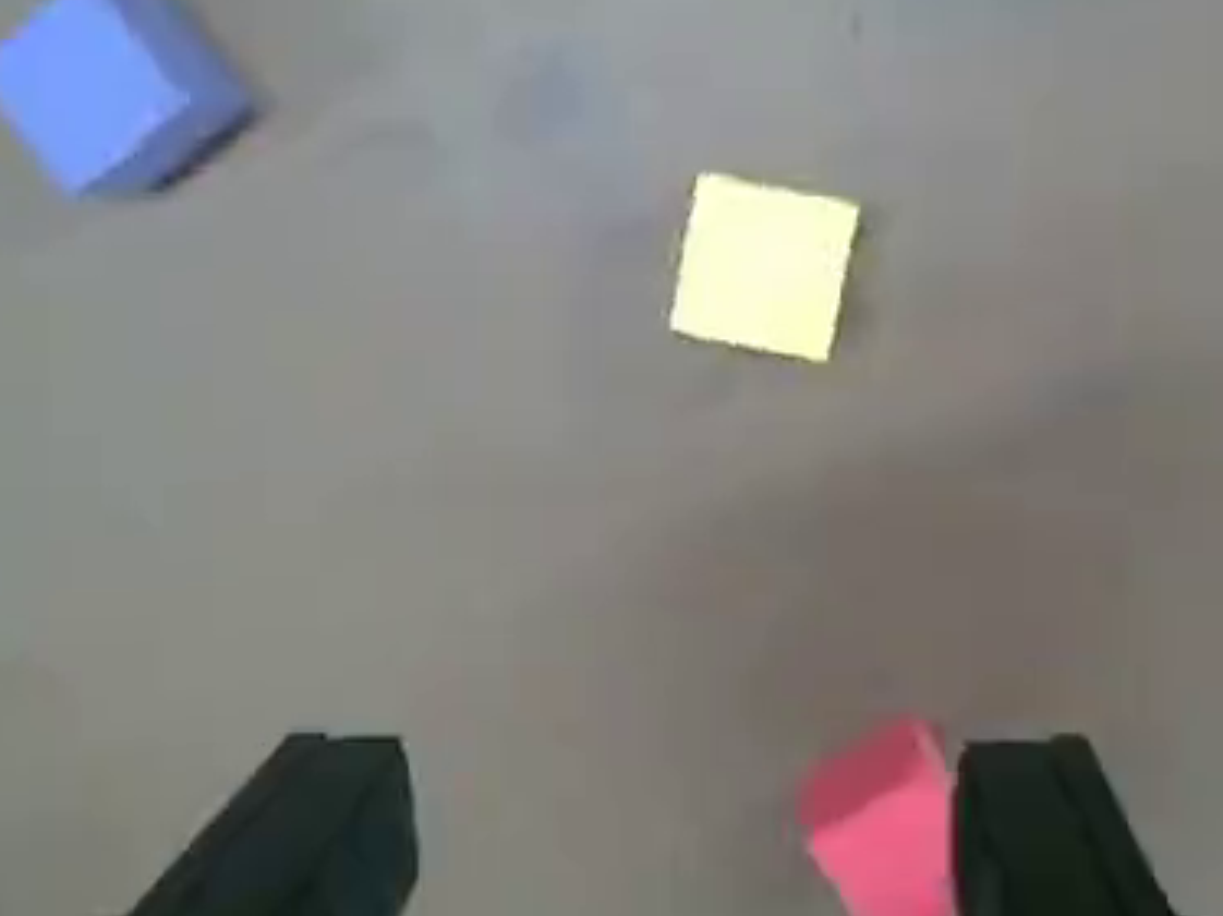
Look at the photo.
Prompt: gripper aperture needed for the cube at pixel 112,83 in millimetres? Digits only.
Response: 82

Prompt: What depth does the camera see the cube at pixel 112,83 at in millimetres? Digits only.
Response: 467

